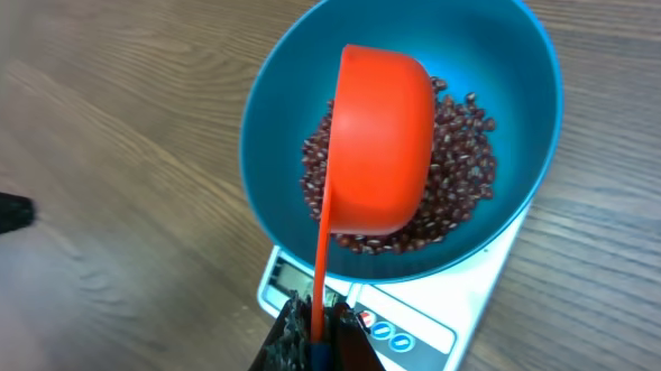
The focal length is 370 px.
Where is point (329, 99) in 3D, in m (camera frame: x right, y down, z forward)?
(-0.001, -0.062, 0.262)

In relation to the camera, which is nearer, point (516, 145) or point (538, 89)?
point (538, 89)

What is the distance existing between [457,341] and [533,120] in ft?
0.437

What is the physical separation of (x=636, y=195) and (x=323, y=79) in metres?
0.204

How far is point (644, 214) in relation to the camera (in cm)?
20.8

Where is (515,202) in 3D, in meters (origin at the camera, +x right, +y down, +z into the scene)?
(0.080, 0.007, 0.158)

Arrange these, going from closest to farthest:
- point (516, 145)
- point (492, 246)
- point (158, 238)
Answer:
point (516, 145)
point (492, 246)
point (158, 238)

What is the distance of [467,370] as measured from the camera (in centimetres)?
22.9

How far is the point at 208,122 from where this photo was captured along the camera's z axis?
38.8 centimetres

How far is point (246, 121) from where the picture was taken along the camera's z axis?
0.222 metres

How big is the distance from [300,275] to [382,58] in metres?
0.196

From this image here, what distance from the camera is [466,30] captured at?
205mm

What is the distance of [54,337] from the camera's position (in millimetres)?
421

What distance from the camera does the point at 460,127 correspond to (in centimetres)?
21.9

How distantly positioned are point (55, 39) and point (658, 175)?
0.797 metres

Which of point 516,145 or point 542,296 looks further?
point 542,296

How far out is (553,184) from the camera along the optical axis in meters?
0.232

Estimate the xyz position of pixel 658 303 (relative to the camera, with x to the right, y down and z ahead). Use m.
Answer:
(0.178, 0.064, 0.197)

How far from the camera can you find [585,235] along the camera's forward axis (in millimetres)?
218

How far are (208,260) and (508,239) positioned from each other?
0.259m

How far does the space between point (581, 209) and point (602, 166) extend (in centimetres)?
2.9

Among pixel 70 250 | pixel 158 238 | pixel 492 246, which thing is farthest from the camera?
pixel 70 250

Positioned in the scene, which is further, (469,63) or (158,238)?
(158,238)
